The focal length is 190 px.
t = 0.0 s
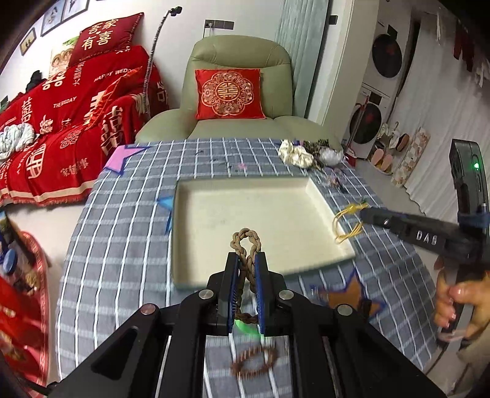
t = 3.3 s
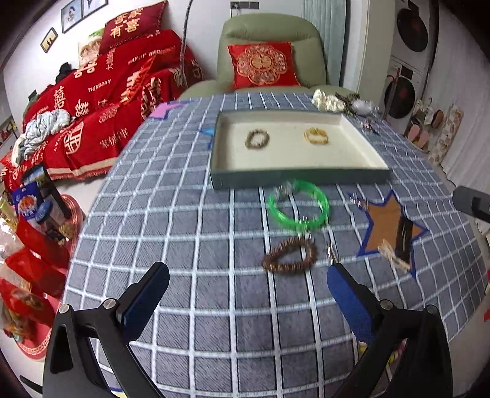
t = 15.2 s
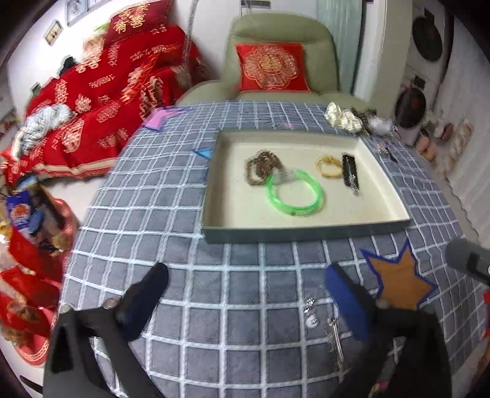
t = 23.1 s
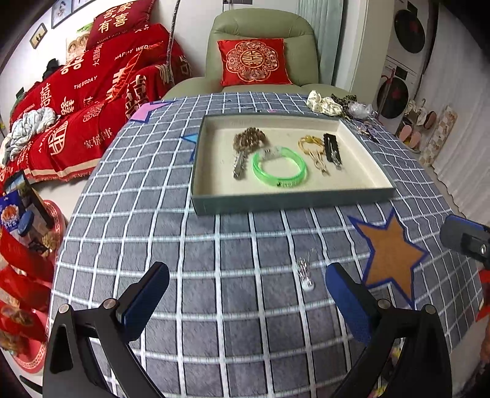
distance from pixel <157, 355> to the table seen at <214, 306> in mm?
~80 millimetres

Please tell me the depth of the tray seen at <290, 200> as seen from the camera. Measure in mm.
~215 millimetres

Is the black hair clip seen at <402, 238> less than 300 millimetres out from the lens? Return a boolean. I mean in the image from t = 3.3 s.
true

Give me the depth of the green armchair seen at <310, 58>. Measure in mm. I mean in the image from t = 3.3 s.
~950 millimetres

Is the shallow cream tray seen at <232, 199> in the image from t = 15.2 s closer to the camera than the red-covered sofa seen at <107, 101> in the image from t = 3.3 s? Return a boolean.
true

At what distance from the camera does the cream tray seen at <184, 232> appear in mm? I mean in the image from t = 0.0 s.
~299 millimetres

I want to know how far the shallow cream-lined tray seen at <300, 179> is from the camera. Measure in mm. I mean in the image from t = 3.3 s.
~248 millimetres

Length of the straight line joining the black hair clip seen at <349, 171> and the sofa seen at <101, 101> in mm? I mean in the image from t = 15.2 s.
~1862 millimetres

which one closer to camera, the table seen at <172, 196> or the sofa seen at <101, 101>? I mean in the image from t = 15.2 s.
the table

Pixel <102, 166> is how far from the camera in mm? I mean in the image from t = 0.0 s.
~793 millimetres

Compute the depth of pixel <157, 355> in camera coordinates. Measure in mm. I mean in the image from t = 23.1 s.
~122 millimetres

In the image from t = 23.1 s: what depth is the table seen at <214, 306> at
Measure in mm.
~159 millimetres

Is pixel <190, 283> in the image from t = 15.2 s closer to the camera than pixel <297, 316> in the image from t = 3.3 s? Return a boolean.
false

